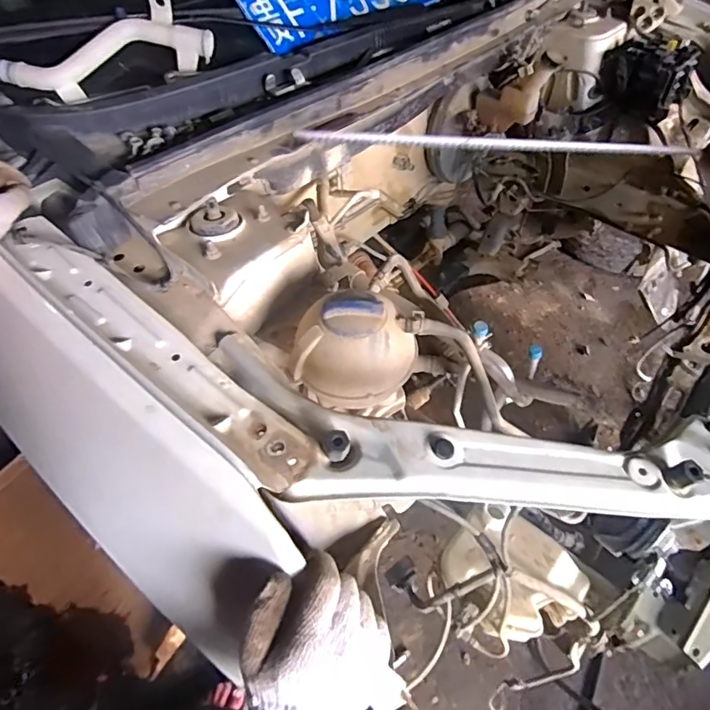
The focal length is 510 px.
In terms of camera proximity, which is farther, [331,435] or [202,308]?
[202,308]

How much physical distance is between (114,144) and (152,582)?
568 mm

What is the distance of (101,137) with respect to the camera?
70.9 cm

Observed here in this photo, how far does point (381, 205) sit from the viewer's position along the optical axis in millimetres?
1218

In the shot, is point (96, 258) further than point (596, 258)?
No

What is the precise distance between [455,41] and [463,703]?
4.679 ft

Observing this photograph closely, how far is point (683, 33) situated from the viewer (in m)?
1.124

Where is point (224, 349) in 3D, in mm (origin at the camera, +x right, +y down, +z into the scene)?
(-144, -10, 584)

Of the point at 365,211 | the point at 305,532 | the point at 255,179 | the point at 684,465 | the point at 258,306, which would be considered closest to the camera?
the point at 684,465

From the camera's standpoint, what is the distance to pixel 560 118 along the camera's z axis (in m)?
1.274

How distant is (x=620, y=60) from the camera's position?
43.99 inches

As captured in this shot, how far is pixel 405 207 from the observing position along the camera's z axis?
4.233 feet

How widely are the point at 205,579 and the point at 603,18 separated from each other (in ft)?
4.770

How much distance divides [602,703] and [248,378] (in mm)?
1241

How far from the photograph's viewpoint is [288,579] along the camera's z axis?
437 millimetres

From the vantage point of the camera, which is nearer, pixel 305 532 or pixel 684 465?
pixel 684 465

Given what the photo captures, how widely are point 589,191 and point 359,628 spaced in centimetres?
127.8

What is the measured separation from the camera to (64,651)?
1.399m

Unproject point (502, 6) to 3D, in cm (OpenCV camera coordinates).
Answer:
(30.4, -72.0, 94.6)

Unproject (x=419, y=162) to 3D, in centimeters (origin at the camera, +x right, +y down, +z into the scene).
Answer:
(16.7, -49.3, 122.4)

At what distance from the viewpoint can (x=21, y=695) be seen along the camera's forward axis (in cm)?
135.5

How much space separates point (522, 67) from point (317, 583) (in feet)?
3.940

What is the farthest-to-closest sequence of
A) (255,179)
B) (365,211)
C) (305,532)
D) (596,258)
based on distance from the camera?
(596,258)
(365,211)
(255,179)
(305,532)
